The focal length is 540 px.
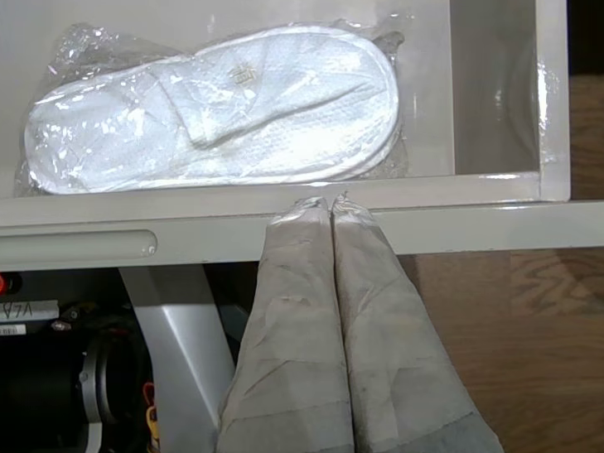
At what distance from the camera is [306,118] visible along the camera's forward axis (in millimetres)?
369

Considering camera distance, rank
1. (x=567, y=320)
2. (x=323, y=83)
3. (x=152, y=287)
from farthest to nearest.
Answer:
(x=567, y=320), (x=152, y=287), (x=323, y=83)

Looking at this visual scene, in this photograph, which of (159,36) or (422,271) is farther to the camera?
(422,271)

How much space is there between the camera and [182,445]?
54.5 centimetres

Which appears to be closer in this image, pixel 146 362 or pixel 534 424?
pixel 146 362

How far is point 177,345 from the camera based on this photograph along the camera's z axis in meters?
0.550

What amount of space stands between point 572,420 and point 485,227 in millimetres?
733

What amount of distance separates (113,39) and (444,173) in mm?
268

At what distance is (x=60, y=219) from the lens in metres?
0.219

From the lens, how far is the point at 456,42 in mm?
393

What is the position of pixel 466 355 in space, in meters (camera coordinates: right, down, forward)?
(0.247, 0.195, 0.798)

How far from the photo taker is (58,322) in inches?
22.37

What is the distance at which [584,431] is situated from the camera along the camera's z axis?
801 mm

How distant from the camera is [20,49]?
40.6 centimetres

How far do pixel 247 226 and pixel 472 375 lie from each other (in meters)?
0.688

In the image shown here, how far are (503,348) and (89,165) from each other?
66.1 cm

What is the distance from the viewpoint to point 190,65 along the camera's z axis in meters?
0.373

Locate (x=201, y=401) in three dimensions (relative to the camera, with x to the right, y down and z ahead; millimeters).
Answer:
(-105, 184, 547)

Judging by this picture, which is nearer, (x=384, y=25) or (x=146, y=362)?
(x=384, y=25)

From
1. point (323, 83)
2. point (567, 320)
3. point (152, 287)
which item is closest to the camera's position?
point (323, 83)

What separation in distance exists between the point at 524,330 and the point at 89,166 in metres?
0.674

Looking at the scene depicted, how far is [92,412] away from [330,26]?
1.608 feet

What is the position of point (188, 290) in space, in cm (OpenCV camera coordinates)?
(-12.1, 6.9, 56.0)
